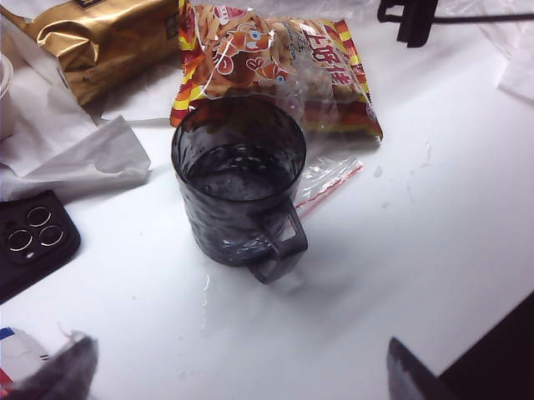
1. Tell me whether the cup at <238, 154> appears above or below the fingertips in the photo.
above
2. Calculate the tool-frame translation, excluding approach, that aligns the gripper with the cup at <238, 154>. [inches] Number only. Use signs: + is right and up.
-0.7, -0.9
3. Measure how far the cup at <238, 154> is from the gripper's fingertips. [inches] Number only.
7.4
